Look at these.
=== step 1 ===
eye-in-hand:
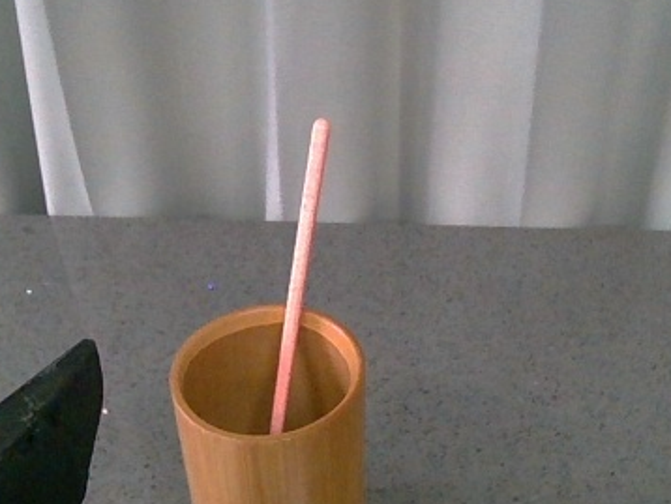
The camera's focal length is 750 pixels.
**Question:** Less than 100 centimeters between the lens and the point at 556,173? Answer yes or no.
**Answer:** yes

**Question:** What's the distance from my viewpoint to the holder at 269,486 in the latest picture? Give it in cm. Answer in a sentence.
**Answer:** The camera's distance to the holder at 269,486 in the latest picture comes out to 30.3 centimeters.

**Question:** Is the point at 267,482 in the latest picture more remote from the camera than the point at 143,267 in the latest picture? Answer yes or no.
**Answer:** no

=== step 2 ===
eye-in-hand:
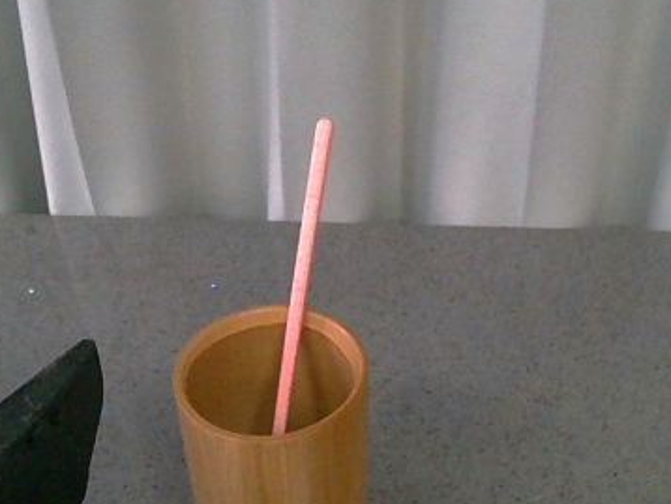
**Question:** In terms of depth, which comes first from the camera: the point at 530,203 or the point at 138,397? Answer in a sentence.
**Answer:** Between the point at 530,203 and the point at 138,397, the one that comes first in depth is the point at 138,397.

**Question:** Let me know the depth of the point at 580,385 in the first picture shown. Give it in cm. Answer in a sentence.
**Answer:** The camera sees the point at 580,385 in the first picture shown at a depth of 49.6 centimeters.

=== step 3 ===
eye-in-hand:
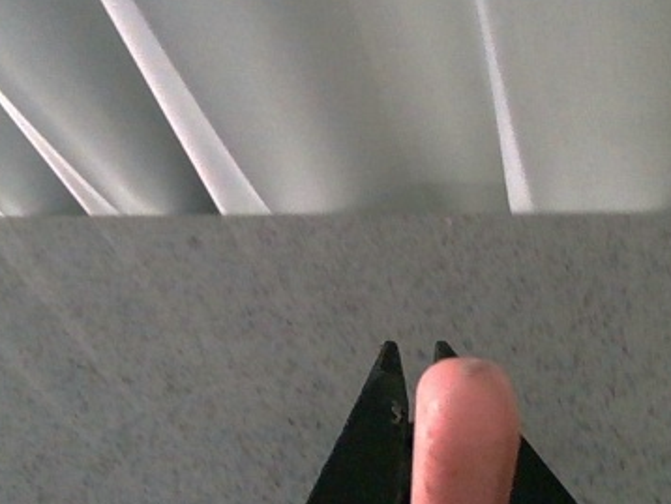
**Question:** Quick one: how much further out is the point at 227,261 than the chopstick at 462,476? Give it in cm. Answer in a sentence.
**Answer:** Behind the chopstick at 462,476, at a greater camera distance, sits the point at 227,261, by 41.4 centimeters.

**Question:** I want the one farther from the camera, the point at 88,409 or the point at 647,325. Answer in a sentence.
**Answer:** Between the point at 88,409 and the point at 647,325, the greater distance from the camera belongs to the point at 88,409.

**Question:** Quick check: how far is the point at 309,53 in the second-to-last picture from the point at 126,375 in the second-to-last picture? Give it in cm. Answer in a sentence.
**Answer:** The distance from the point at 309,53 in the second-to-last picture to the point at 126,375 in the second-to-last picture is 27.5 centimeters.

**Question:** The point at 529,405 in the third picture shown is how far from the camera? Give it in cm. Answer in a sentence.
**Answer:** The camera sees the point at 529,405 in the third picture shown at a depth of 34.3 centimeters.

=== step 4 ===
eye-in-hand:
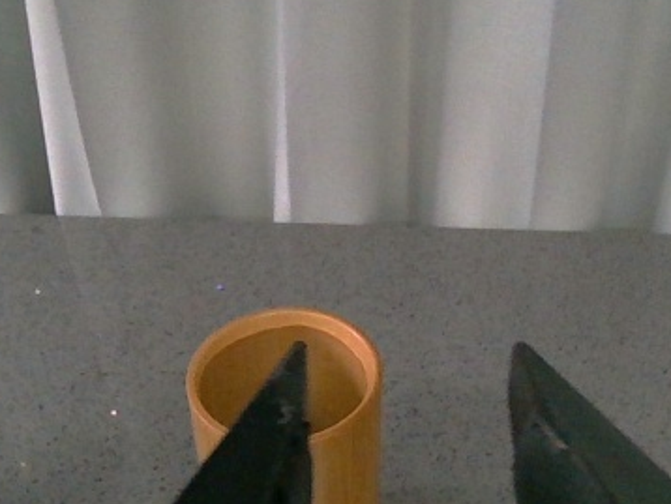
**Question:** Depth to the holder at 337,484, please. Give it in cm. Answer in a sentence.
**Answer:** In camera coordinates, the holder at 337,484 has a depth of 30.8 centimeters.

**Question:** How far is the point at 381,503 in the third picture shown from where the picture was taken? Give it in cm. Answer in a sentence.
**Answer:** The camera is separated from the point at 381,503 in the third picture shown by 7.0 centimeters.

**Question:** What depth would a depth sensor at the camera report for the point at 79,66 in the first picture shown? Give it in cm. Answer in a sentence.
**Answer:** Looking through the camera, the point at 79,66 in the first picture shown is about 58.4 centimeters away.

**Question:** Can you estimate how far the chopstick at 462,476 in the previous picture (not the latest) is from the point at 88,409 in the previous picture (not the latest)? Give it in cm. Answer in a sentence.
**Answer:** A straight line from the point at 88,409 in the previous picture (not the latest) to the chopstick at 462,476 in the previous picture (not the latest) would be 40.5 centimeters long.

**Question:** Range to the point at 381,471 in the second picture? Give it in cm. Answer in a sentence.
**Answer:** The depth of the point at 381,471 in the second picture is 43.9 centimeters.

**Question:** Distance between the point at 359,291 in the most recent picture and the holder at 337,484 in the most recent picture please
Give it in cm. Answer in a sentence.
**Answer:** Measured point to point, the point at 359,291 in the most recent picture and the holder at 337,484 in the most recent picture are 28.2 centimeters apart.

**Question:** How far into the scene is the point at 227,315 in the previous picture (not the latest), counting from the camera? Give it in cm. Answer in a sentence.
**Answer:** The camera depth at the point at 227,315 in the previous picture (not the latest) is 44.6 centimeters.

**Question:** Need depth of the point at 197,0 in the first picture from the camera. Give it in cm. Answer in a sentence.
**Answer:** Looking through the camera, the point at 197,0 in the first picture is about 58.1 centimeters away.

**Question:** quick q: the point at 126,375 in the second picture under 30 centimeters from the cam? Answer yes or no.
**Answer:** no

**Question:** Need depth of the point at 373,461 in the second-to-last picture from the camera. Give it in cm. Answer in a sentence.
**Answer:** The estimated depth of the point at 373,461 in the second-to-last picture from the camera is 7.6 centimeters.

